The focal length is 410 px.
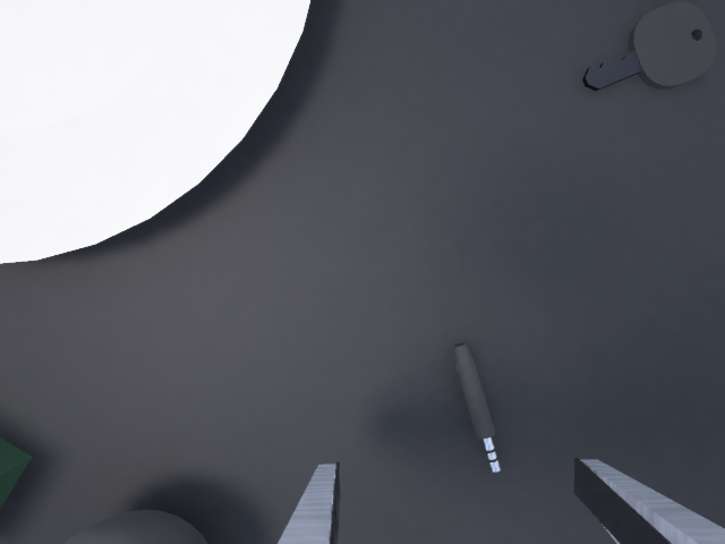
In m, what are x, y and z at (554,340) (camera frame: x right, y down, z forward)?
(0.071, 0.025, 0.152)

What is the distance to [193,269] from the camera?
0.497 ft

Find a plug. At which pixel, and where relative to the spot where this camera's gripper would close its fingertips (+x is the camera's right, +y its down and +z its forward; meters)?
(476, 401), offset (0.013, -0.012, 0.029)

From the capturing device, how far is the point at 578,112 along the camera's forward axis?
0.15 metres

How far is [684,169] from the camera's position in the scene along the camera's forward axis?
151 millimetres

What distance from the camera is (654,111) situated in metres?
0.15

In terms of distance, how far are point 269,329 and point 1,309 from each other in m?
0.10

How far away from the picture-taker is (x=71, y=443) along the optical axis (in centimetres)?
15.3

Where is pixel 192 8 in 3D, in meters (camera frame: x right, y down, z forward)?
(-0.059, -0.091, 0.143)

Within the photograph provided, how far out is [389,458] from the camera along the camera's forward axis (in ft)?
0.50

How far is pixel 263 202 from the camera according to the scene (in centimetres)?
15.1

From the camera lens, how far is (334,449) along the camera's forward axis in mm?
153

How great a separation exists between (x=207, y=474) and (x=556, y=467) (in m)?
0.13

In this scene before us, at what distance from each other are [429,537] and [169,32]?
0.672 ft

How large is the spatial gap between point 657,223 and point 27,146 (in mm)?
225
